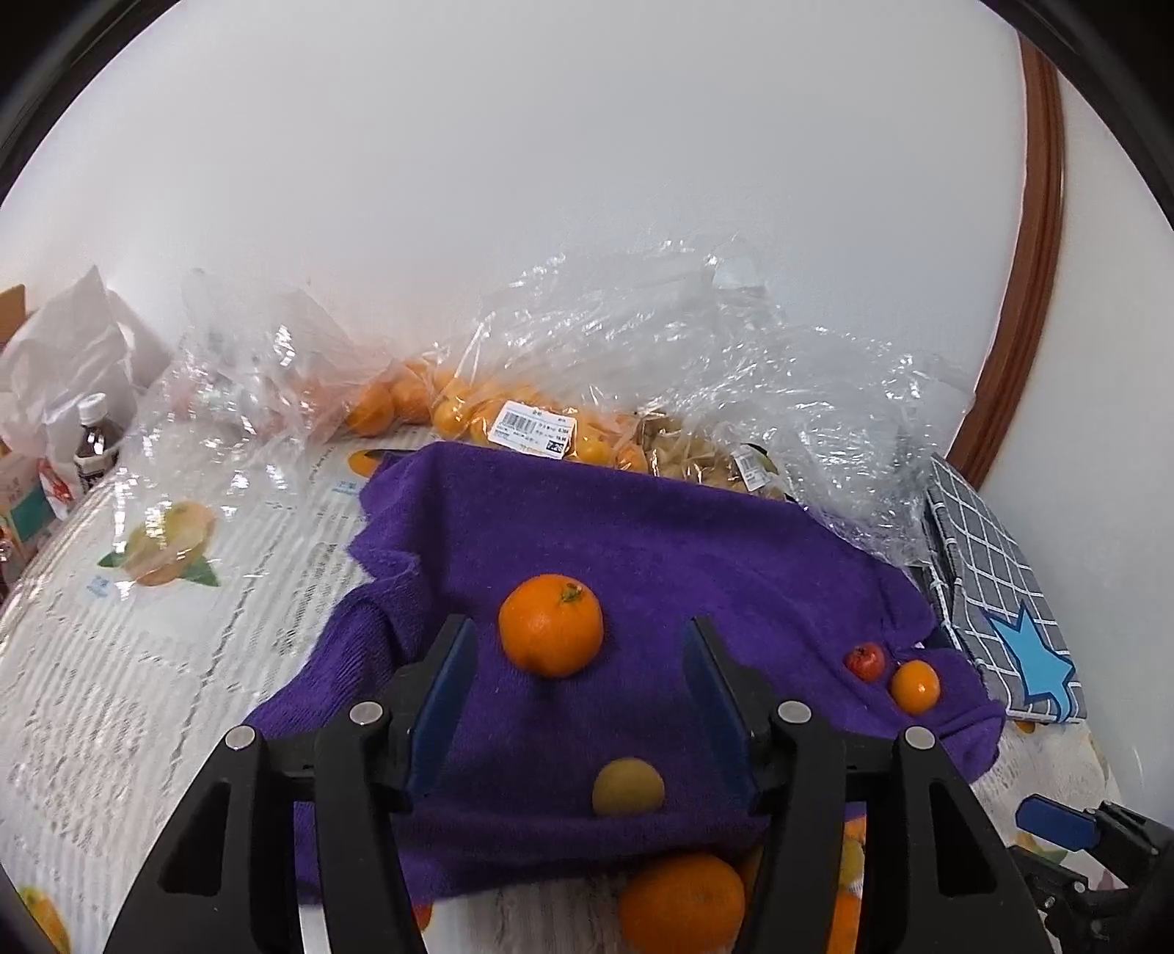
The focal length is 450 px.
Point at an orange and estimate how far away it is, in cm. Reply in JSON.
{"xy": [552, 621], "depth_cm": 16.6}
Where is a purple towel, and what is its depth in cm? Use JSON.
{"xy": [462, 525], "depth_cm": 23.8}
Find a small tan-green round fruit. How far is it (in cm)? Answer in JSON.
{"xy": [629, 787], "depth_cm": 12.6}
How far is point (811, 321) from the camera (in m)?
0.42
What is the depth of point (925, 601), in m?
0.24
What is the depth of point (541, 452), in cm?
31.9
